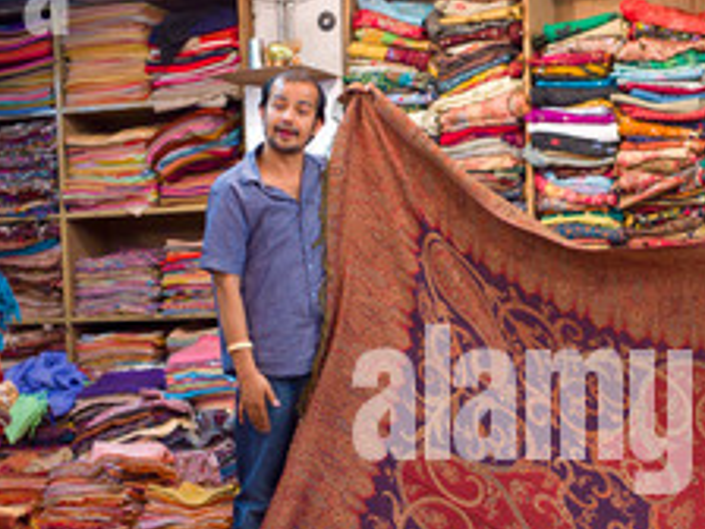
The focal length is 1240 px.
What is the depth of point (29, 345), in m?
4.895
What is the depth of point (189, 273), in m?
4.719
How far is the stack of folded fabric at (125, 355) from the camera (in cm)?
473.8
